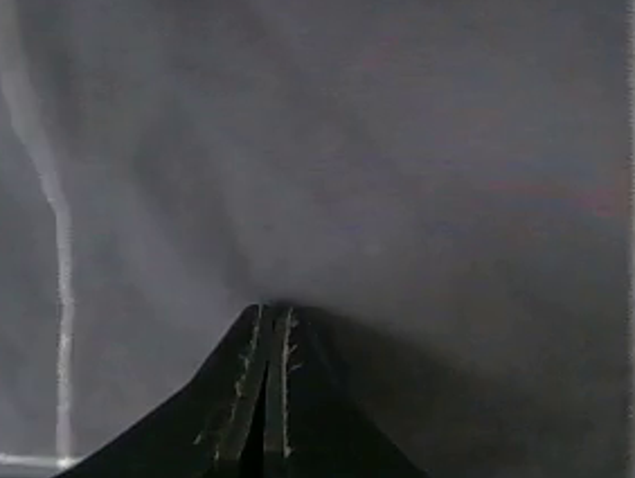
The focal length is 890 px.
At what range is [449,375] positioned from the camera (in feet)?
0.455

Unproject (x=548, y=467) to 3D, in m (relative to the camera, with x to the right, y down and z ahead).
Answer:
(0.035, 0.035, 0.136)

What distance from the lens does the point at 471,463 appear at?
5.55 inches

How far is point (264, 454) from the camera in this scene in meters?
0.089

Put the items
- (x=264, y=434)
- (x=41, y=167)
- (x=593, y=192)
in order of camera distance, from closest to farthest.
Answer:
1. (x=264, y=434)
2. (x=593, y=192)
3. (x=41, y=167)

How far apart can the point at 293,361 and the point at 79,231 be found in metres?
0.066

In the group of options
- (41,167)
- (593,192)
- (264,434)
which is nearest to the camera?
(264,434)

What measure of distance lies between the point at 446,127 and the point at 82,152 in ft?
0.225

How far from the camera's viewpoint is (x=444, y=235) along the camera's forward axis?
13.4 centimetres

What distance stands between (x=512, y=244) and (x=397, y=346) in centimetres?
2.5

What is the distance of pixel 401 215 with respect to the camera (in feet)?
0.447

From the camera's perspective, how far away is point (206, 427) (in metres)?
0.092

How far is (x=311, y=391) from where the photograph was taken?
0.342ft

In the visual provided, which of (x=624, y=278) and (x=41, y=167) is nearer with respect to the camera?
(x=624, y=278)

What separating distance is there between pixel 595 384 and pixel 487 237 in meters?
0.026

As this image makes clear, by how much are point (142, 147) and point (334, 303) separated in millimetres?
43

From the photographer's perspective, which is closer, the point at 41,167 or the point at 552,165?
the point at 552,165

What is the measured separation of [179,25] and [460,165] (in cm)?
5.3

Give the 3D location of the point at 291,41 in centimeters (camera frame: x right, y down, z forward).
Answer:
(-0.4, -3.1, 13.8)

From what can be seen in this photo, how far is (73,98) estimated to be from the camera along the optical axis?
0.159m

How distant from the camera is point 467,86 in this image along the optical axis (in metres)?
0.128

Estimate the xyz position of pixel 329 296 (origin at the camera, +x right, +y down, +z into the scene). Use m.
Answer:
(0.002, 0.009, 0.144)

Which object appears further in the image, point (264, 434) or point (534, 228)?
point (534, 228)
